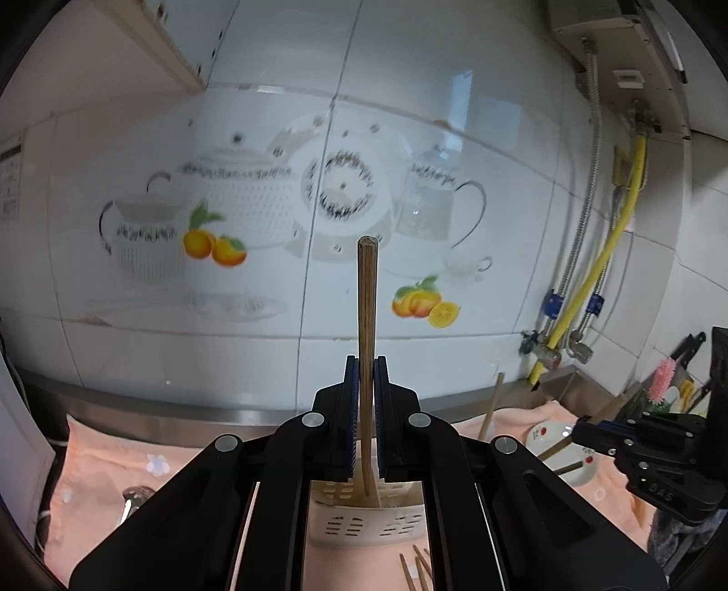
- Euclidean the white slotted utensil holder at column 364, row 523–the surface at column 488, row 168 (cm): 41.5
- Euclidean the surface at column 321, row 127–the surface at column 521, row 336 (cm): 43.3
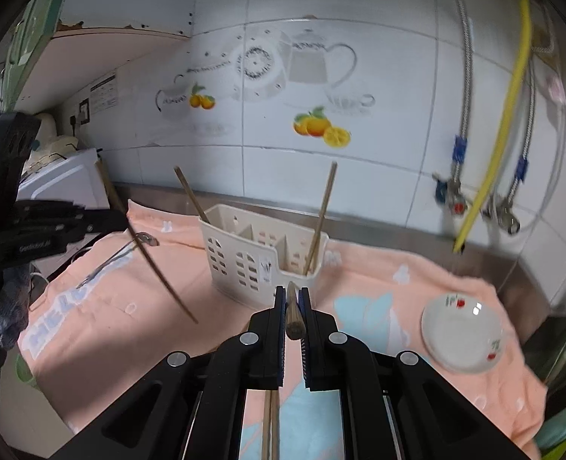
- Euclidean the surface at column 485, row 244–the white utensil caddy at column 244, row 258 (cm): 48.0
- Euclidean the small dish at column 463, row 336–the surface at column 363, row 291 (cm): 22.5
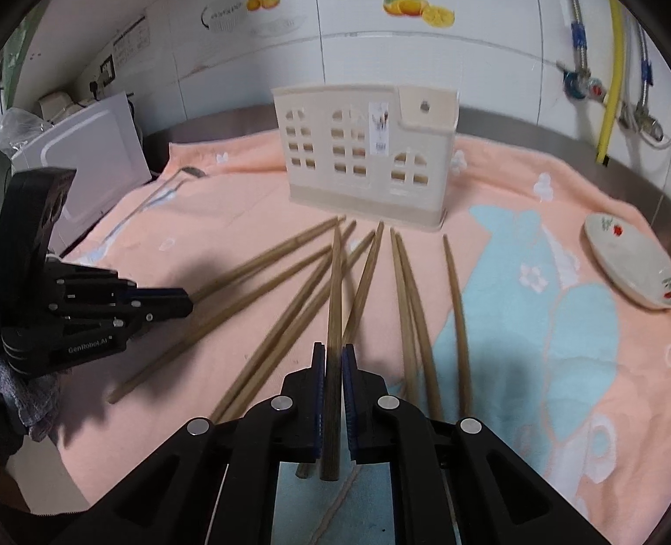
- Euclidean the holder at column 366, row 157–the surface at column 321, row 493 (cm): 26.8
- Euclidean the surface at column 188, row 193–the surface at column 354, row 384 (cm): 42.9
